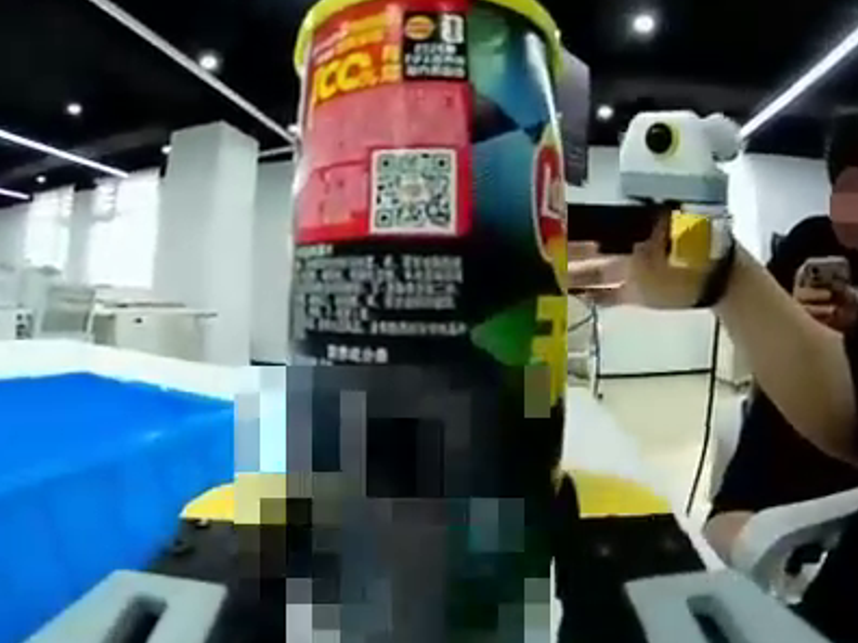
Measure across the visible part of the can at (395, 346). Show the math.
Actual size ≈ 5.5 cm
Edges: (291, 346), (564, 346)
Size in the image = 564 − 291 = 273 px
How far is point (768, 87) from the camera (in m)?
3.114
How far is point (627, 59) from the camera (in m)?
3.181
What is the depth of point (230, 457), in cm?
24.7
